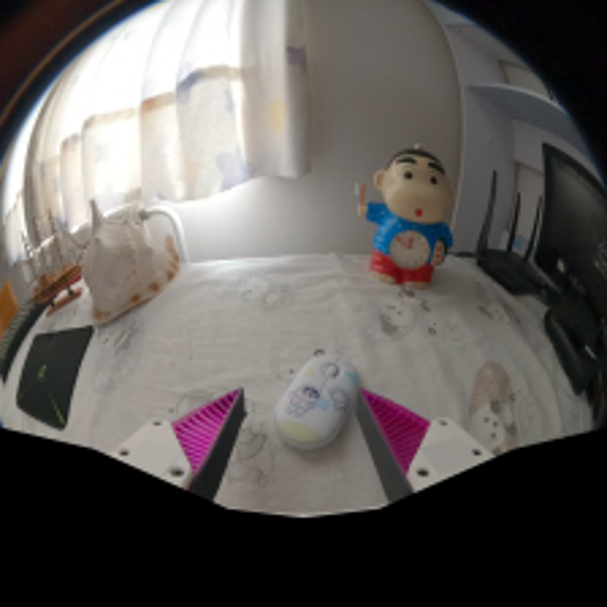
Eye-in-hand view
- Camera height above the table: 21 cm.
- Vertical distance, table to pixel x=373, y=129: 27 cm.
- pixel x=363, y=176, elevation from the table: 12 cm.
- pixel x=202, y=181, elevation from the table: 15 cm.
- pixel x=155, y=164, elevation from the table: 21 cm.
